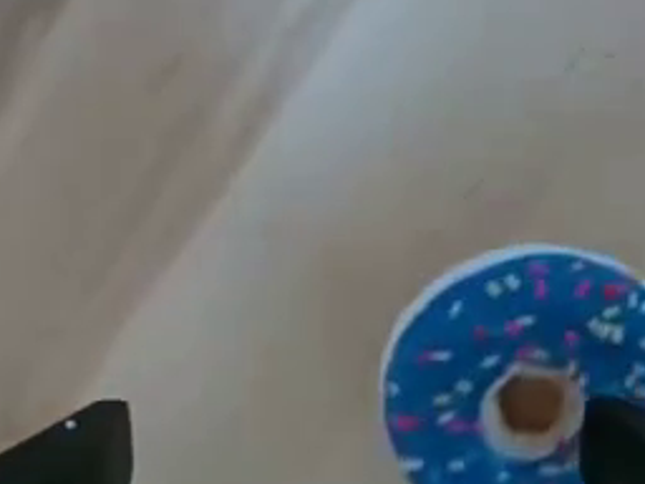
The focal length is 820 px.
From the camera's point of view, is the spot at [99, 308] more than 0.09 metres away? yes
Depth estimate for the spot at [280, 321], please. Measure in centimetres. 14.7 centimetres
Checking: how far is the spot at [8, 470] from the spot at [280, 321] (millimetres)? 72 millimetres
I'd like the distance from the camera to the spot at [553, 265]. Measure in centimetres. 12.2 centimetres
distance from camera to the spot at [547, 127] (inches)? 5.3 inches
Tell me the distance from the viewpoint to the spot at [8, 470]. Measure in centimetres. 8.0 centimetres
